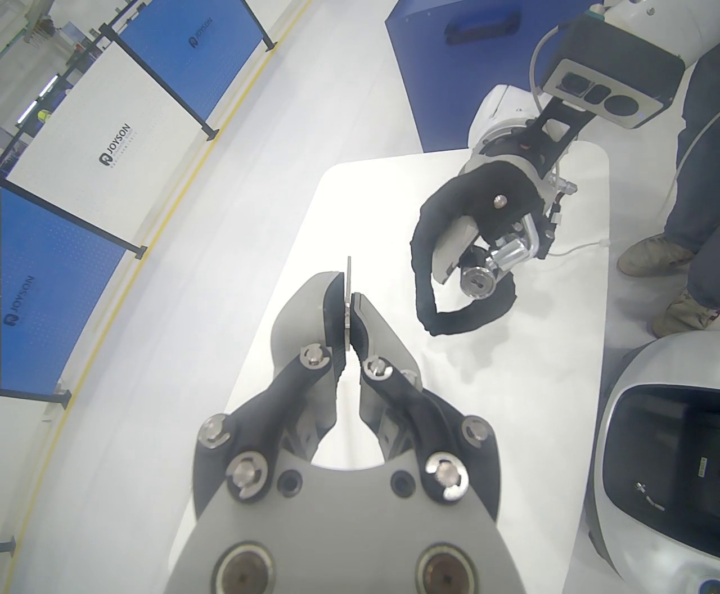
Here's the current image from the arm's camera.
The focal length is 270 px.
Input: what is distance between the lock seen at column 509, row 252 and the spot at pixel column 185, row 189
Output: Roughly 3.1 m.
Input: How far from the camera would you say the spot at pixel column 130, row 333 is?
Output: Roughly 2.1 m.
Input: Is the round keyhole seen at column 477, row 284 less than 0.13 m away from where the picture was taken? Return a boolean.
Output: False
Input: distance camera the spot at pixel column 185, row 189
Output: Roughly 2.6 m.
